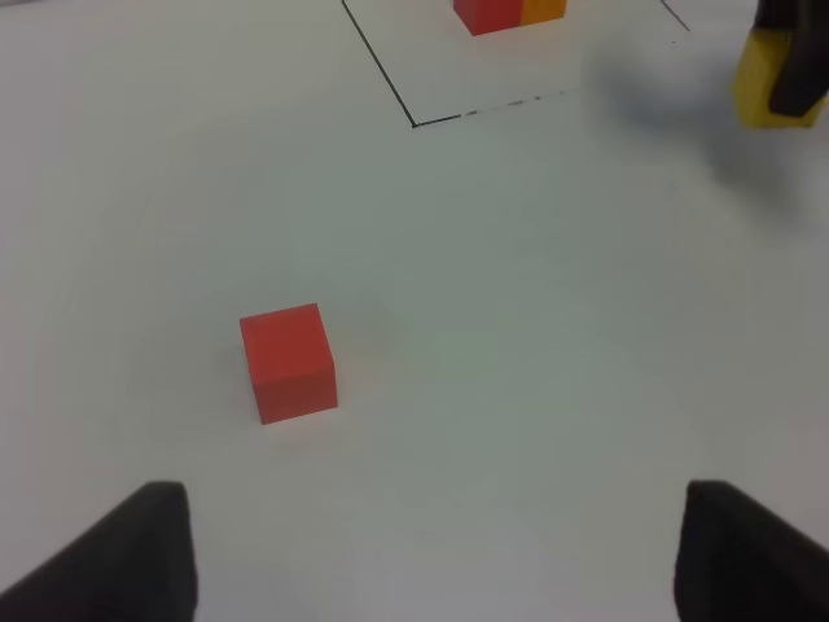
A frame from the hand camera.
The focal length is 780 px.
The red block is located 10 inches from the end effector's fingertips.
